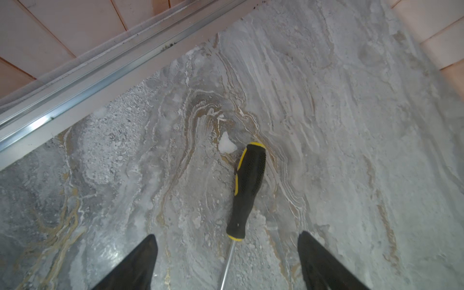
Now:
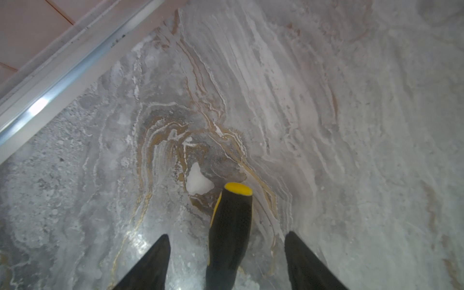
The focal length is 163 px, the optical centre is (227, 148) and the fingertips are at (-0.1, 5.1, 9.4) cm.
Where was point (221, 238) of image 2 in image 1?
[247, 173]
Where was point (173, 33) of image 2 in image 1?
[214, 47]
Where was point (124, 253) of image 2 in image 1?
[171, 191]
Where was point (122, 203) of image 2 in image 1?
[172, 155]
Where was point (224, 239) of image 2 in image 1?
[250, 173]
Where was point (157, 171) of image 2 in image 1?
[199, 135]
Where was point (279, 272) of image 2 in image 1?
[278, 209]
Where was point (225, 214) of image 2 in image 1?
[250, 158]
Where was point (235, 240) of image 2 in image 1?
[256, 175]
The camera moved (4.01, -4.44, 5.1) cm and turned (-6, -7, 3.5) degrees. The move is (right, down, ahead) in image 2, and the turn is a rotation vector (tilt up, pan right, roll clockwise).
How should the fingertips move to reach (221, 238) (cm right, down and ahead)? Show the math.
Same point in image 1: (247, 173)
Lens distortion: small
With the camera's turn undone = (247, 173) rotated by (6, 7, -3.5) degrees = (268, 154)
Parallax in y = 154 − 238 = -84 px
Pixels from centre = 154 − 148 = 6 px
Depth = (focal length × move down − pixels from centre × move ahead) ÷ parallax = (163 × (-4.44) − 6 × 5.1) ÷ (-84) = (-723.72 − 30.6) ÷ (-84) = -754.32 ÷ (-84) = 9.0 cm
Right of the camera ≈ -0.4 cm
Down from the camera ≈ 4.6 cm
From the fingertips = (right, down, depth) − fingertips = (-0.4, 4.6, 9.0) − (-0.1, 5.1, 9.4) = (-0.3, -0.5, -0.4) cm
Is that point where the fingertips would close? yes
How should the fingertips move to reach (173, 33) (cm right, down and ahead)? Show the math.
Same point in image 1: (214, 47)
Lens distortion: small
With the camera's turn undone = (214, 47) rotated by (6, 7, -3.5) degrees = (227, 23)
Parallax in x = 227 − 173 = 54 px
Pixels from centre = 227 − 227 = 0 px
Depth = (focal length × move right − pixels from centre × move ahead) ÷ parallax = (163 × 4.01 − 0 × 5.1) ÷ 54 = (653.63 − 0) ÷ 54 = 653.63 ÷ 54 = 12.1 cm
Right of the camera ≈ -4.0 cm
Down from the camera ≈ -8.1 cm
From the fingertips = (right, down, depth) − fingertips = (-4.0, -8.1, 12.1) − (-0.1, 5.1, 9.4) = (-3.9, -13.2, 2.7) cm
Is that point where the fingertips would close? no
